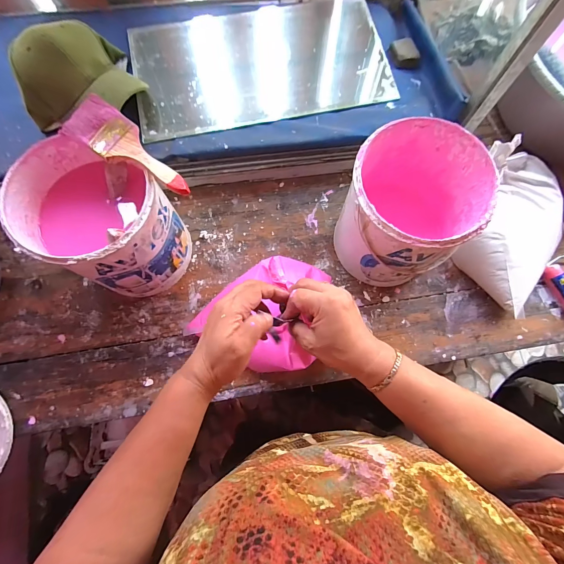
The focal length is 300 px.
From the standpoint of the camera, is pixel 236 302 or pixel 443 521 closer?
pixel 443 521

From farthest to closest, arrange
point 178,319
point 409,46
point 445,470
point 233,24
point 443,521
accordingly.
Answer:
1. point 233,24
2. point 409,46
3. point 178,319
4. point 445,470
5. point 443,521

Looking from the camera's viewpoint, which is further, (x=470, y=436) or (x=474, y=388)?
(x=474, y=388)

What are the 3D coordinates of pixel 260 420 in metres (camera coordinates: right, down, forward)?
(-0.080, 0.517, 1.072)

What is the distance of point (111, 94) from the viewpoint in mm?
524

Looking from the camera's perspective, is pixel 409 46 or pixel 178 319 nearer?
pixel 178 319

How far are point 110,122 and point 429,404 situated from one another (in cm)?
48.2

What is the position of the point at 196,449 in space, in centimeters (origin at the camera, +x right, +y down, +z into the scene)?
(-31.2, 62.1, 106.3)

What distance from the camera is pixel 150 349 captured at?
0.498m

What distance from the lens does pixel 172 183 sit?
370 mm

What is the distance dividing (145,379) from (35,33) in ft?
1.851

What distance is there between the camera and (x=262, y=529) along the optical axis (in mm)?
199

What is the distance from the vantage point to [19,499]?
94.8cm

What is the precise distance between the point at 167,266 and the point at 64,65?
0.370 meters

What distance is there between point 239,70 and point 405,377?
0.887 meters

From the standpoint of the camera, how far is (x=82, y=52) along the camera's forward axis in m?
0.533

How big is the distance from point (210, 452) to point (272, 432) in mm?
247

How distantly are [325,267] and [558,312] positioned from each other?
409mm

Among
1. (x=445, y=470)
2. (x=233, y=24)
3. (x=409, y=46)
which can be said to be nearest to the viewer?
(x=445, y=470)

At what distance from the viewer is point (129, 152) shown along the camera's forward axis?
37.9 cm

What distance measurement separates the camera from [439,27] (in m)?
0.668

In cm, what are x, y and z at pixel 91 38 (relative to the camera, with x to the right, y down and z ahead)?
(-31.9, -40.4, 55.0)

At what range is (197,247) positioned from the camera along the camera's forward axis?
0.551 meters
